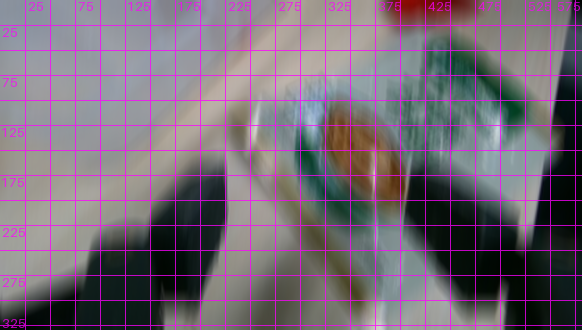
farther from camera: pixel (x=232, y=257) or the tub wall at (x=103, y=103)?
pixel (x=232, y=257)
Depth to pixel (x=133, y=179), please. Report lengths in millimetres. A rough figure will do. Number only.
147
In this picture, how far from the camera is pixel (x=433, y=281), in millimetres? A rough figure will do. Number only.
141
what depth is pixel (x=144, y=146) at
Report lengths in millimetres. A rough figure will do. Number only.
155
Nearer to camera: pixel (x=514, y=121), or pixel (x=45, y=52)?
pixel (x=45, y=52)
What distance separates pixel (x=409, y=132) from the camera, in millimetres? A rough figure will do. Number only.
167
